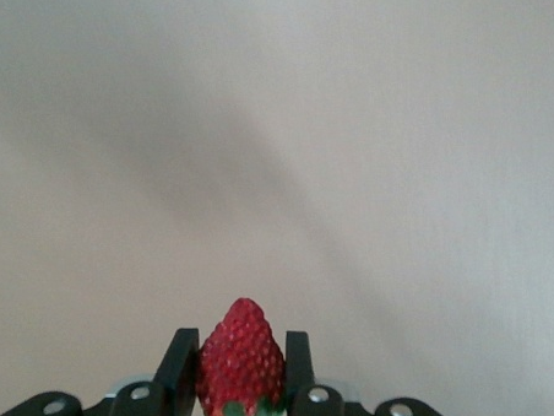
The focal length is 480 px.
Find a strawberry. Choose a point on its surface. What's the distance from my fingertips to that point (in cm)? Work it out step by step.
Where the fingertips would meet: at (241, 376), depth ≈ 16.4 cm
Strawberry: at (240, 357), depth ≈ 13.4 cm
Ahead = object depth − fingertip depth = 13.4 − 16.4 = -3.0 cm
Right of the fingertips ≈ 0.2 cm
Down from the fingertips ≈ -1.7 cm
Distance = √(ahead² + right² + down²) = √((-3.0)² + 0.2² + (-1.7)²) = 3.5 cm
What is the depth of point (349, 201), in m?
0.269
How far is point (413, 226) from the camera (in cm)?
26.6
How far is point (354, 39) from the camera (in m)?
0.255
